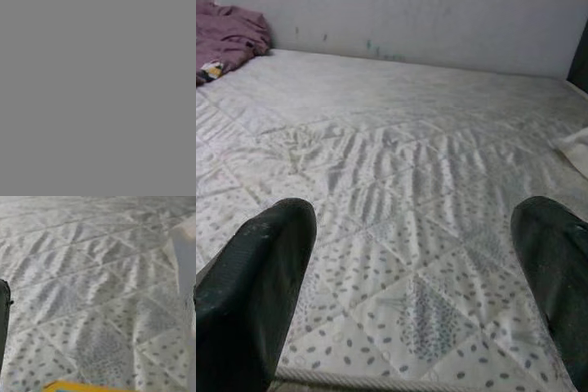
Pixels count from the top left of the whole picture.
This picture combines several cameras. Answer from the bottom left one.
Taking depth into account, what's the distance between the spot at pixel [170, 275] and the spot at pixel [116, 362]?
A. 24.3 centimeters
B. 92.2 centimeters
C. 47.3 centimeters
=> A
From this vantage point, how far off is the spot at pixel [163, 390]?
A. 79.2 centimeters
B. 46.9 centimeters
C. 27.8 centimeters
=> B
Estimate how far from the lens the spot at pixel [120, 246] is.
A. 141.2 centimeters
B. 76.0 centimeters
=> B
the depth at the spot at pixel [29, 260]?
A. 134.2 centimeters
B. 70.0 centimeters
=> B
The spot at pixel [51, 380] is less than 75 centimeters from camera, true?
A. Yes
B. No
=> A
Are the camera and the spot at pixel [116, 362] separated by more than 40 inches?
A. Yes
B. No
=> B
